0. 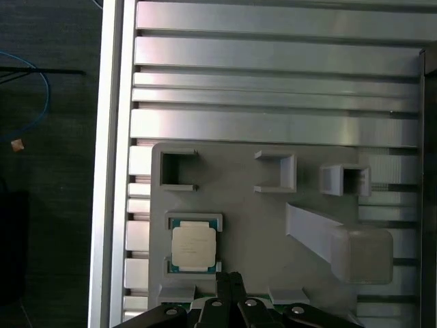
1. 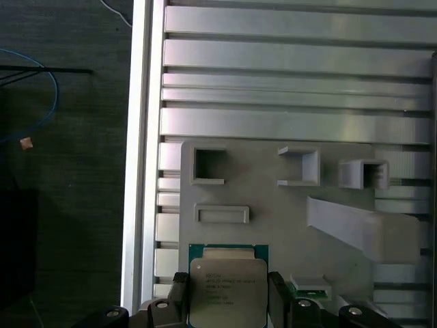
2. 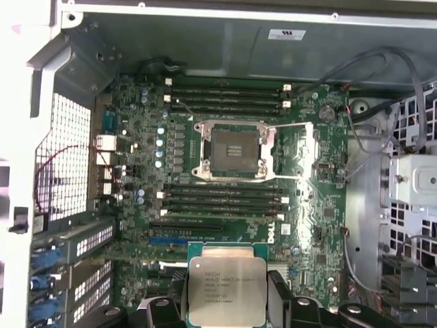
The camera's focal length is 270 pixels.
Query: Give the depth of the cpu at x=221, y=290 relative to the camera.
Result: 142 mm
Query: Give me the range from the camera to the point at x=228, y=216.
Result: 334 mm
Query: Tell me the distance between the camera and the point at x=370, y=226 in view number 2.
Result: 353 mm
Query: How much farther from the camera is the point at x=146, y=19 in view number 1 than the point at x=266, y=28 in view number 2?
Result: 89 mm
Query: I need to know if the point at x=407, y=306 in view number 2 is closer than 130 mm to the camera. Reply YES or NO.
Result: NO
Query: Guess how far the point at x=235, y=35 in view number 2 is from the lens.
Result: 238 mm
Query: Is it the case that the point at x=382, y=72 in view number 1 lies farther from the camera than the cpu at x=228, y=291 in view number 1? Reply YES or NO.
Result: YES
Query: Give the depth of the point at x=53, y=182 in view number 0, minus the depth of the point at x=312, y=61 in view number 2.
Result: 856 mm
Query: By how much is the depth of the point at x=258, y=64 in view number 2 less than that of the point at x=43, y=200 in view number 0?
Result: 834 mm
